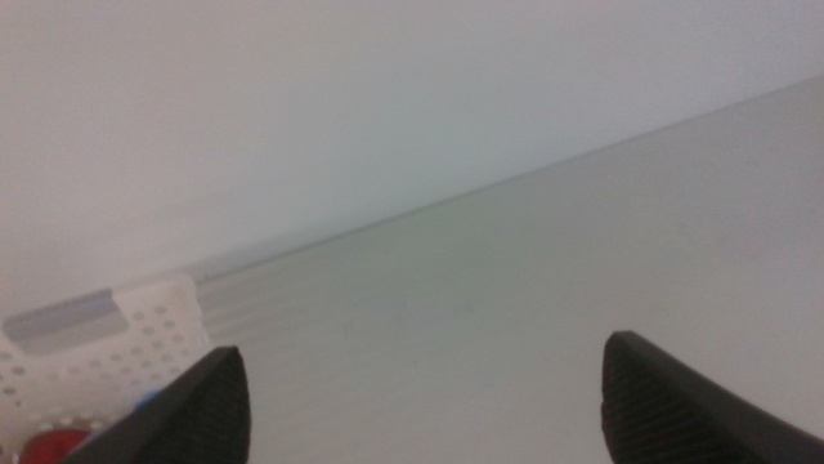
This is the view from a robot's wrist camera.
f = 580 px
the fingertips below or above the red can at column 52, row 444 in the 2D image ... above
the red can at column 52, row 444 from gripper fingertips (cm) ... 42
